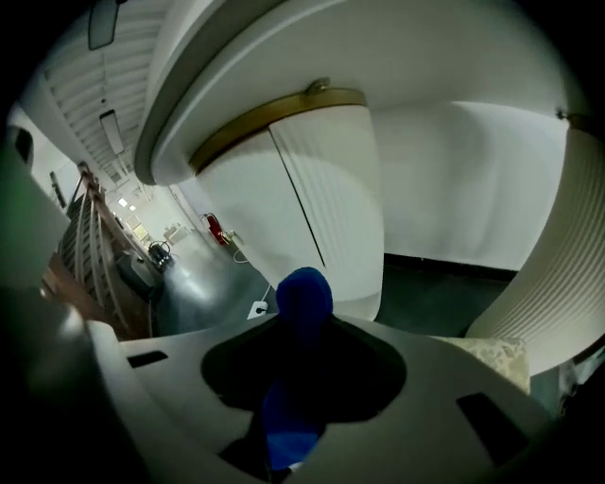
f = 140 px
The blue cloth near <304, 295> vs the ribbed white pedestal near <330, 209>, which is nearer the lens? The blue cloth
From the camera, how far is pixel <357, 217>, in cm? 21.9cm
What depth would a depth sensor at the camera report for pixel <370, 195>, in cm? 21.2cm
